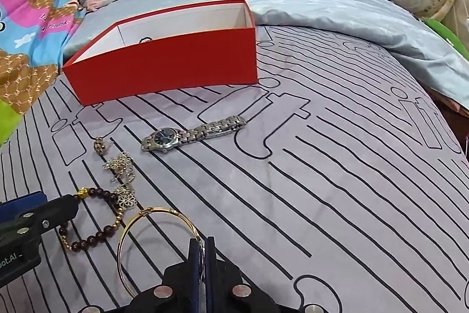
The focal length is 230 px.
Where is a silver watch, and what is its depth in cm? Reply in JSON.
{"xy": [164, 139], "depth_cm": 19.4}
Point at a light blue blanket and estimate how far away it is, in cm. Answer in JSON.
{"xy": [328, 10], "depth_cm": 31.1}
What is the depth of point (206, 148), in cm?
18.9
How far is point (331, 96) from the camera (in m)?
0.200
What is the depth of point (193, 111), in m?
0.214
